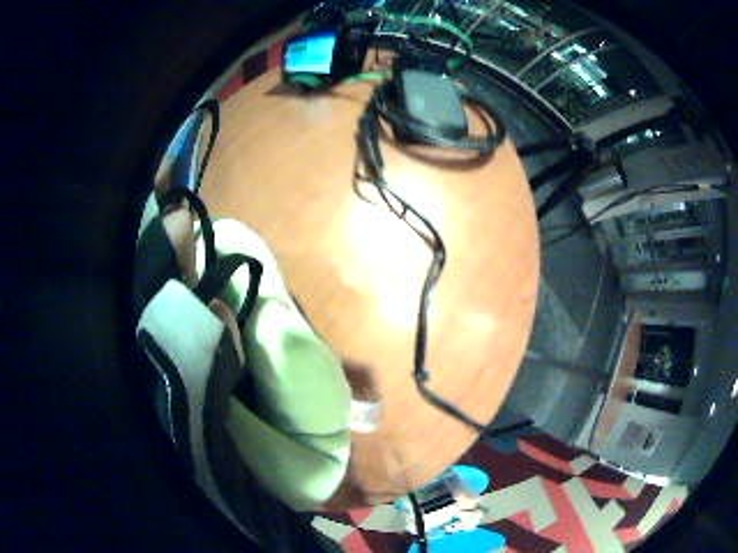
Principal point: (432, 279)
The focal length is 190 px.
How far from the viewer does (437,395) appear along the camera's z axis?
148 mm

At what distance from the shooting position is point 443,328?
155mm

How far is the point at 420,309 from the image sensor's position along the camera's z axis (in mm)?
146

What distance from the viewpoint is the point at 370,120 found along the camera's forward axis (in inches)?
4.94

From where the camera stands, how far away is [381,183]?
0.133 metres
